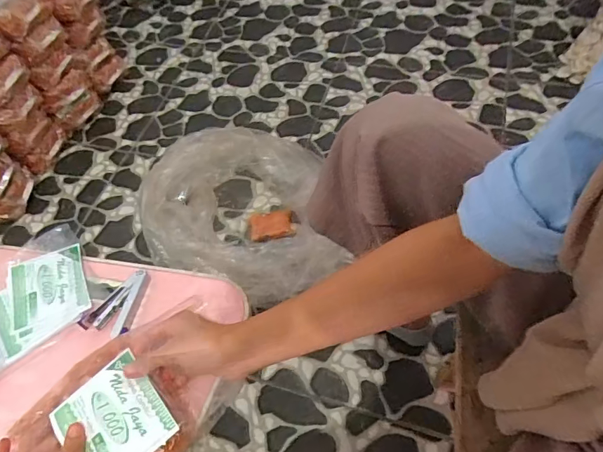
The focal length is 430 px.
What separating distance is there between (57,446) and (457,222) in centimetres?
39.8

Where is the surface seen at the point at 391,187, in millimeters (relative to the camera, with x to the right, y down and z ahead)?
(85, -37, 415)

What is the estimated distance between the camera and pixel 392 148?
40.4cm

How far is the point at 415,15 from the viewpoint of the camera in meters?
1.064

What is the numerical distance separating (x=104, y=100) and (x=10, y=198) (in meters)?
0.331

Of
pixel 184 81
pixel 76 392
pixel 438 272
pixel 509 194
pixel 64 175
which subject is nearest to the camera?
pixel 509 194

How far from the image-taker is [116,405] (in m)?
0.377

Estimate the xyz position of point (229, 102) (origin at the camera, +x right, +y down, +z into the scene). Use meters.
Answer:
(-0.173, -0.296, 1.015)

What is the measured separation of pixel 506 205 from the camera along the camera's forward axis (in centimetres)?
30.1

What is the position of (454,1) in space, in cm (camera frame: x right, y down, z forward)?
(37.4, -55.2, 108.0)

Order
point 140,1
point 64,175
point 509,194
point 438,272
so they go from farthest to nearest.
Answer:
point 140,1, point 64,175, point 438,272, point 509,194

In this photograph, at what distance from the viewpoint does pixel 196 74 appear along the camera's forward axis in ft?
3.452

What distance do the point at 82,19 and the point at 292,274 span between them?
0.749 metres

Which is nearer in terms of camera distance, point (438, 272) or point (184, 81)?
point (438, 272)

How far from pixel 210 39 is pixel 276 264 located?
701 millimetres

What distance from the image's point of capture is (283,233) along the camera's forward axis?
803mm

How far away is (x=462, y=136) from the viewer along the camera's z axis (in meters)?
0.415

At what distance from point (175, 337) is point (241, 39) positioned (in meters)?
0.926

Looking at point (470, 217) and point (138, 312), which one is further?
point (138, 312)

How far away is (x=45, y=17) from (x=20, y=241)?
45.1cm

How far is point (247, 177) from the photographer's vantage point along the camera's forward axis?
2.884ft

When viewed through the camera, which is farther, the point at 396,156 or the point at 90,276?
the point at 90,276

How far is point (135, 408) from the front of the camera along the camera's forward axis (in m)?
0.375
